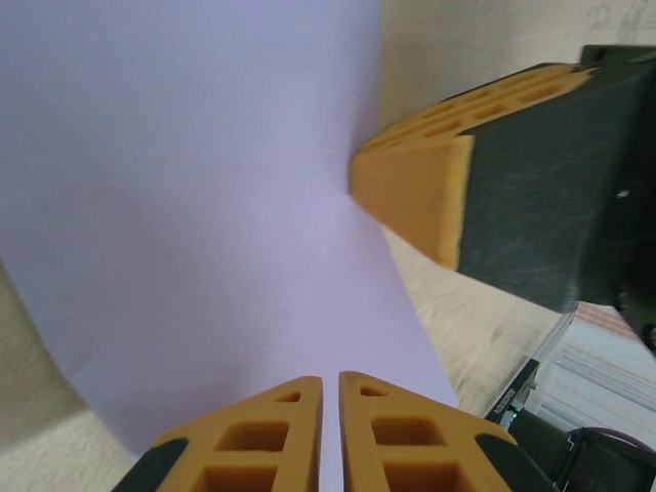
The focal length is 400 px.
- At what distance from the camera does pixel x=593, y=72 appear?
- The z-distance from the camera to pixel x=593, y=72 is 9.4 centimetres.
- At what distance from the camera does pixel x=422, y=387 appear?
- The z-distance from the camera to pixel x=422, y=387 is 23.3 centimetres.
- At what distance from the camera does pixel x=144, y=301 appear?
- The z-distance from the camera to pixel x=144, y=301 is 8.7 centimetres.
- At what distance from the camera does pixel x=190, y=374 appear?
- The z-distance from the camera to pixel x=190, y=374 is 10.3 centimetres.
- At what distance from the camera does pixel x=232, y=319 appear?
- The z-distance from the camera to pixel x=232, y=319 is 10.8 centimetres.
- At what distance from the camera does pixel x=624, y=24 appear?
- The z-distance from the camera to pixel x=624, y=24 is 28.7 centimetres.
